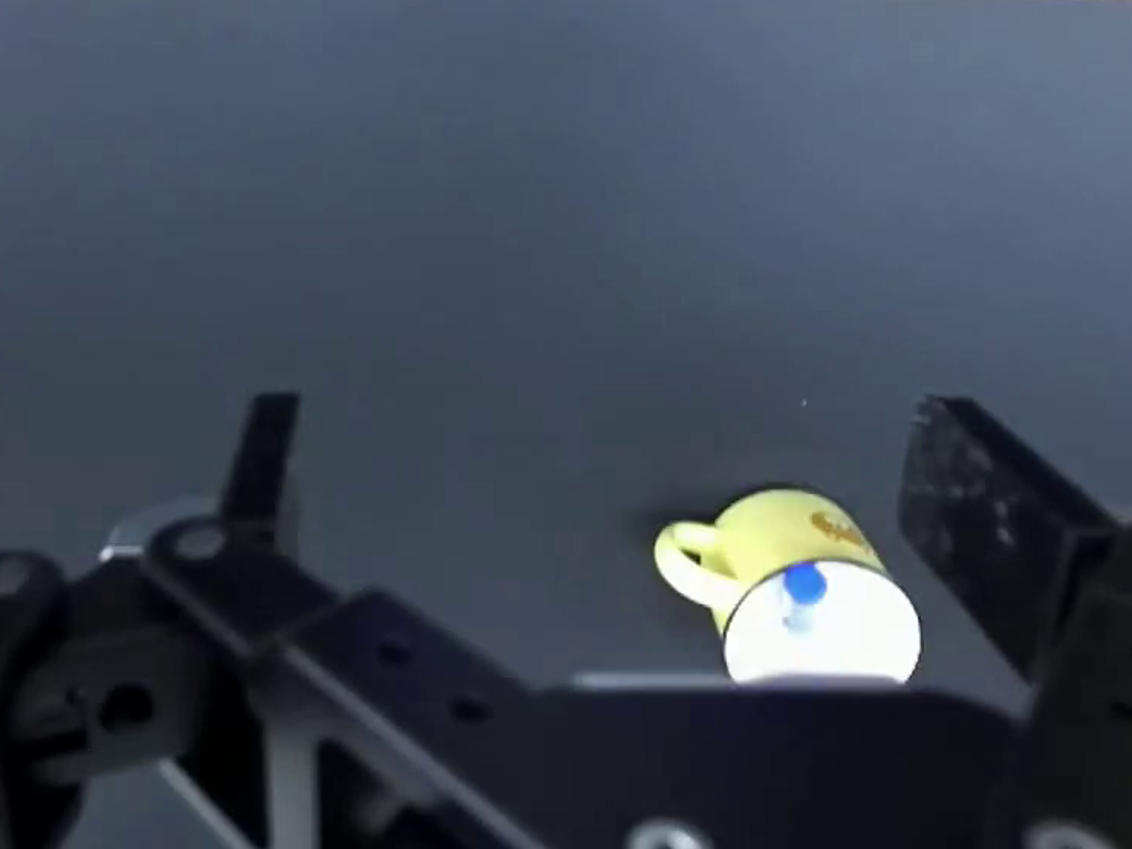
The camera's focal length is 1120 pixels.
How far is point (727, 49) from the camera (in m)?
0.538
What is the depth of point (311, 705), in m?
0.090
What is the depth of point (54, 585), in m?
0.109
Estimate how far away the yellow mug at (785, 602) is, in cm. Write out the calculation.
True span ≈ 8.6 cm
Endpoints: (724, 645), (869, 545)
Apparent span = √((869 − 724)² + (645 − 545)²) = 176 px
Distance = focal length × true span / apparent span = 1120 × 8.6 / 176 = 54.7 cm
